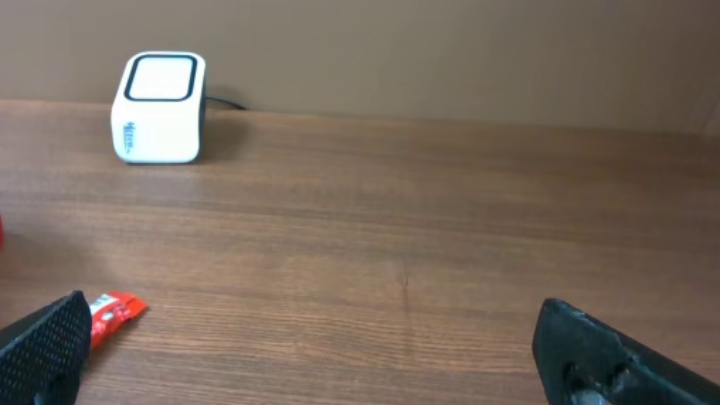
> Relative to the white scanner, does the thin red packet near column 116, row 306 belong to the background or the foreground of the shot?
the foreground
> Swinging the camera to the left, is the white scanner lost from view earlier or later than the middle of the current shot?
later
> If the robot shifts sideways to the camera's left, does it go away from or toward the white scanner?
toward
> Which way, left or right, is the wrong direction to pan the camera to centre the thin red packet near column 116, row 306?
right
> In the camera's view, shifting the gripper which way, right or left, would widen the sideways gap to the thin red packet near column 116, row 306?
right
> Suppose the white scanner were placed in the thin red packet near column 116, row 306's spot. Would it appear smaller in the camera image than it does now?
no
